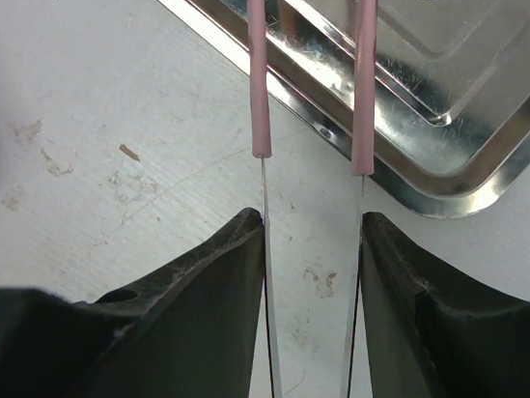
Along where the gripper points, the separation between its tips and the rectangular steel tray at pixel <511, 27> is 4.2 inches.
With the gripper as reference, the rectangular steel tray at pixel <511, 27> sits to the right.
